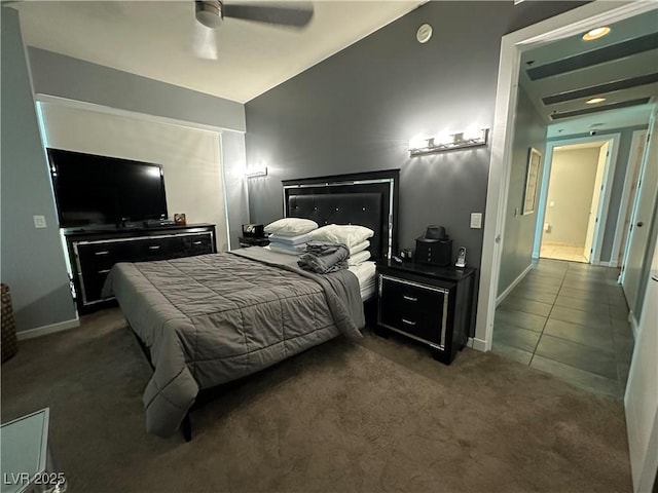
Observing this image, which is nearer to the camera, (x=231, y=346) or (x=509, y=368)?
(x=231, y=346)

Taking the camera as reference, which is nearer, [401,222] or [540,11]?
[540,11]

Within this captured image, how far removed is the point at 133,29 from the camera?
2719mm

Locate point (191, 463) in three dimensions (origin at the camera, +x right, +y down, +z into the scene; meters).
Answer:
(-0.71, 1.13, 1.38)

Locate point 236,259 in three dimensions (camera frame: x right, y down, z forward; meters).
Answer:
(-1.02, 0.14, 2.94)

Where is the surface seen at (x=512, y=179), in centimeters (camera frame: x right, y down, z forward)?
(222, -81, 321)

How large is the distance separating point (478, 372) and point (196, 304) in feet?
7.01

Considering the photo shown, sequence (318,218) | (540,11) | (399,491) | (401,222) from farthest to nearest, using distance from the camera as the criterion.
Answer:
(318,218) → (401,222) → (540,11) → (399,491)

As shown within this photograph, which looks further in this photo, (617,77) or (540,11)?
(617,77)

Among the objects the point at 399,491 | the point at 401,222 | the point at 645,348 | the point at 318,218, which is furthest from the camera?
the point at 318,218

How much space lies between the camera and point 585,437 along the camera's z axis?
151 centimetres

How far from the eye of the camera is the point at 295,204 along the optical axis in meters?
3.96

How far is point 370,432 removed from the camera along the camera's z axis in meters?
1.55

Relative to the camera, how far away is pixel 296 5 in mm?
2371

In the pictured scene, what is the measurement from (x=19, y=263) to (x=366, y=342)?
3.42 m

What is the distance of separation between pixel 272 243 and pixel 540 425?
2.86 m

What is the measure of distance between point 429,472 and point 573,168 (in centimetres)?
853

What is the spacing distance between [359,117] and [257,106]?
2256 mm

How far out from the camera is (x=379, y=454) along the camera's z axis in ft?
4.66

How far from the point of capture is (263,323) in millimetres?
1746

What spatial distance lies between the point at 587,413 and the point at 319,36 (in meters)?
3.93

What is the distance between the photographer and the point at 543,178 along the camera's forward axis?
5707mm

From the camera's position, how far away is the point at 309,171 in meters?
3.77
